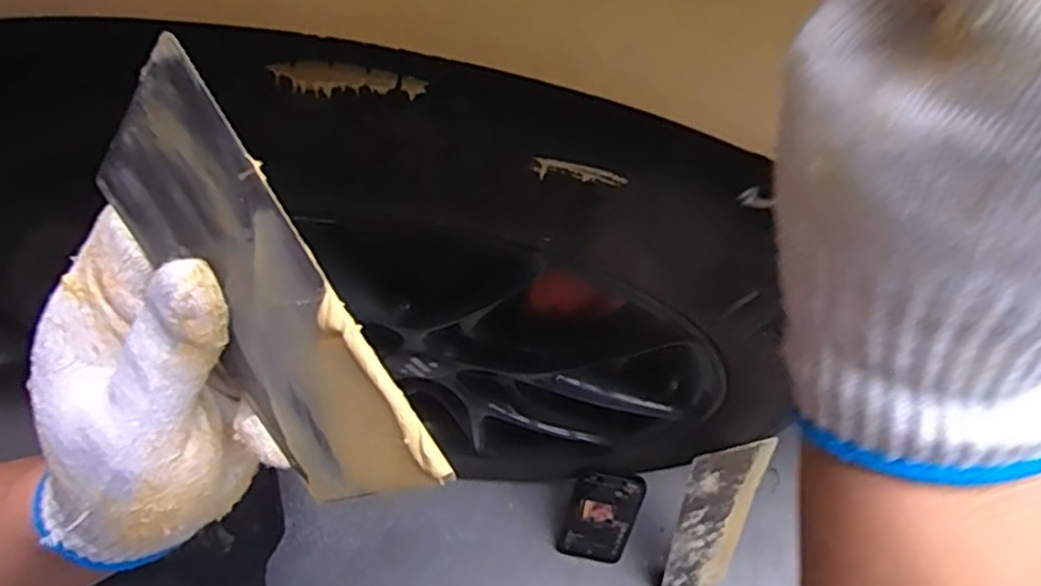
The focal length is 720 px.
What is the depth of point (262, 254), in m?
0.216
